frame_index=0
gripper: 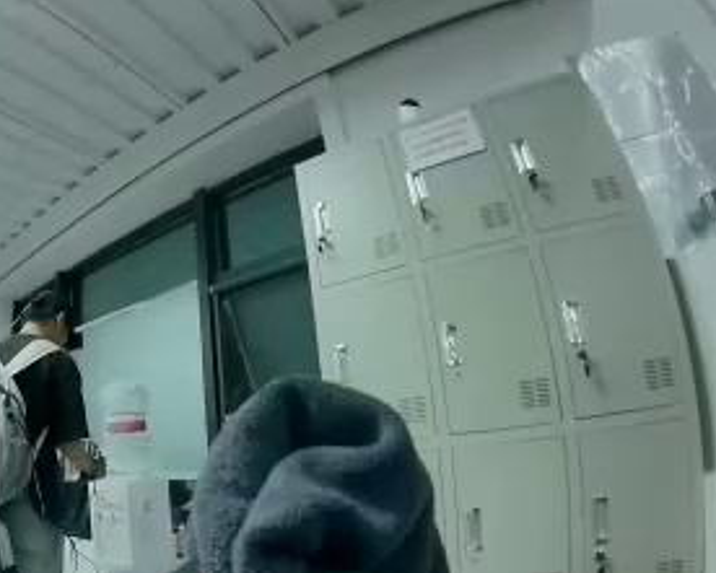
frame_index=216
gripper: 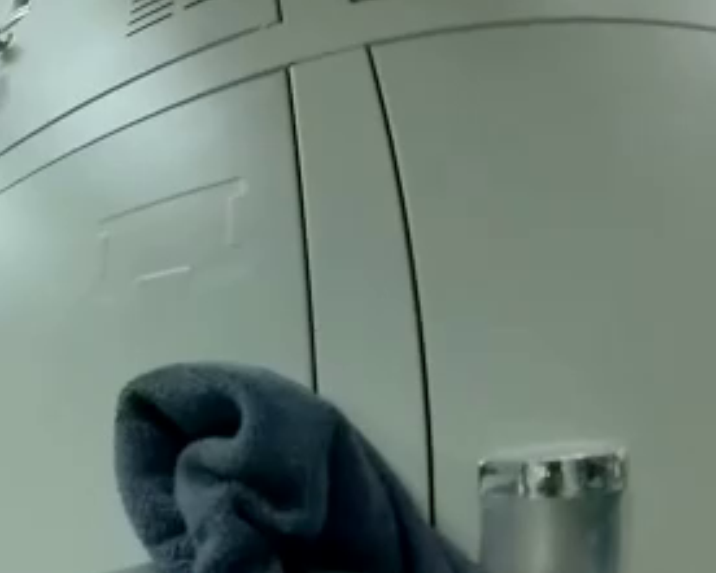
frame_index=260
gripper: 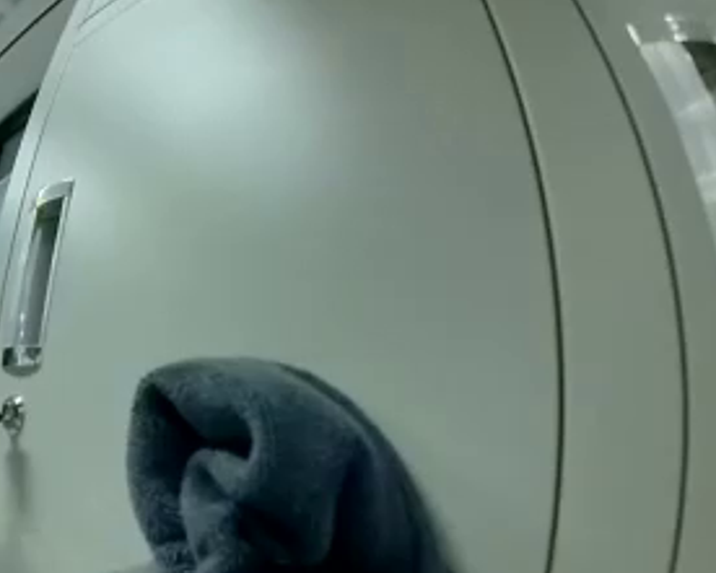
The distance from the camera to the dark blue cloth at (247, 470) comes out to 0.08 m.
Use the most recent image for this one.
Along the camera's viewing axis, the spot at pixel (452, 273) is 0.11 m out.
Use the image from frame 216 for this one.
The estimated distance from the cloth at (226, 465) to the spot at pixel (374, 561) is 0.05 m.
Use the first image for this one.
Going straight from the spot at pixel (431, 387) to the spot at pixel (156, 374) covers 1.96 m.
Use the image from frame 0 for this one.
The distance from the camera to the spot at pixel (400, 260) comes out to 1.12 m.
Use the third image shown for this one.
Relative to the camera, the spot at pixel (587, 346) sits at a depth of 0.10 m.
